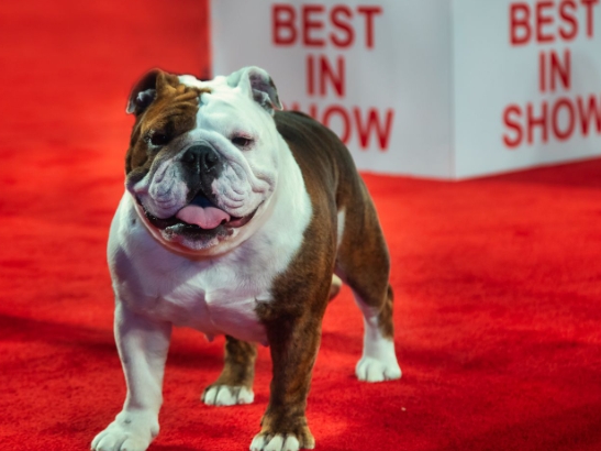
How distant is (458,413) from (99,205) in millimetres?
2929

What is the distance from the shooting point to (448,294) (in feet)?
12.1

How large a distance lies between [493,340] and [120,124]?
455cm

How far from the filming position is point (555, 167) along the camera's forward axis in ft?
19.7

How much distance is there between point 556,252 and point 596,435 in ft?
5.88

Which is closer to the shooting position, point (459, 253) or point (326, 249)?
point (326, 249)

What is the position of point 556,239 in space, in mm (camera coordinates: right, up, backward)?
(1014, -54, -4384)

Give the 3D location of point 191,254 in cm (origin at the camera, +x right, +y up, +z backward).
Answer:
(-22, -6, -221)

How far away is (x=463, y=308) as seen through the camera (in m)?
3.52

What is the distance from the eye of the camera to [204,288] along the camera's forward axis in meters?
2.24

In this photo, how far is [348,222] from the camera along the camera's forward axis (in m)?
2.71

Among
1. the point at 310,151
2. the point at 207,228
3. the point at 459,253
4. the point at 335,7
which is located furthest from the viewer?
the point at 335,7

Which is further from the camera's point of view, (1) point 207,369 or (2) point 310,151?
(1) point 207,369

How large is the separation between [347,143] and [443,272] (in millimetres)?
2172

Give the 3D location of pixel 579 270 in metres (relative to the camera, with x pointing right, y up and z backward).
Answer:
(0.99, -0.16, -3.94)

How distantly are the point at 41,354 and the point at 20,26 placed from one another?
7.31 meters

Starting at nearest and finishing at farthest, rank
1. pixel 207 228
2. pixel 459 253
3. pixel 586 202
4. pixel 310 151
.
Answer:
pixel 207 228 → pixel 310 151 → pixel 459 253 → pixel 586 202

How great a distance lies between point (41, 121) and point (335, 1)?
257 cm

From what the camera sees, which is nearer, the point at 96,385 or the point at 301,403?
the point at 301,403

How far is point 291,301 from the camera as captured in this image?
2293mm

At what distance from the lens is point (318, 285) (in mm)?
2334

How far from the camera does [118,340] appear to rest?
239 cm

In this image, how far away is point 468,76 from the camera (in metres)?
5.73
